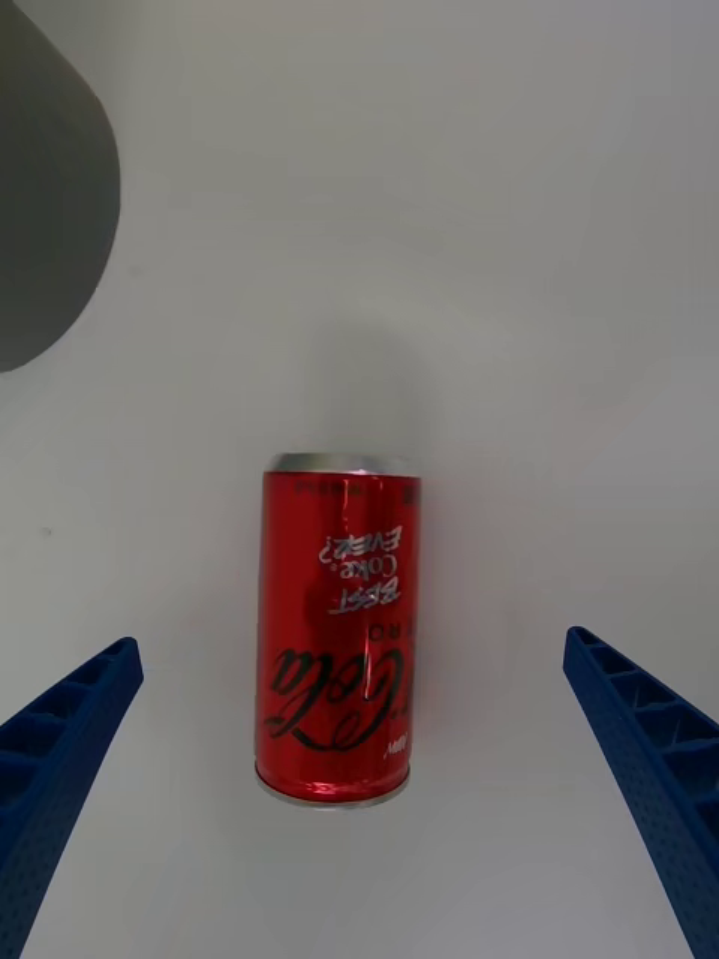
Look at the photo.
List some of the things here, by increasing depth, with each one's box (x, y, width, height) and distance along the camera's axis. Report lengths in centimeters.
- red soda can: [256, 454, 163, 351], 17.2 cm
- gray cylindrical object: [0, 0, 120, 372], 22.5 cm

